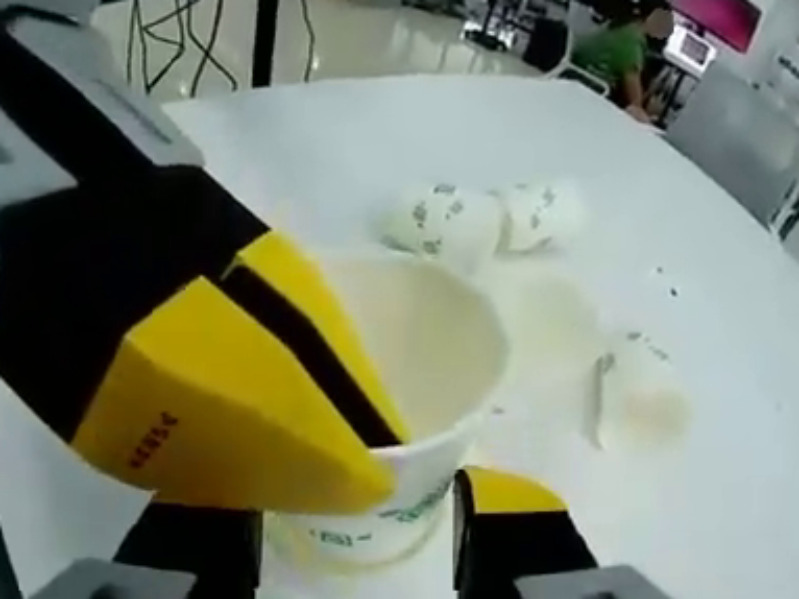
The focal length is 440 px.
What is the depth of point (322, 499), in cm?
6.7
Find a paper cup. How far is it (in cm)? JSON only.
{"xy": [447, 224], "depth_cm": 30.9}
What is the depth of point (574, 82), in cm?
97.2
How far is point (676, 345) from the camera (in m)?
0.34
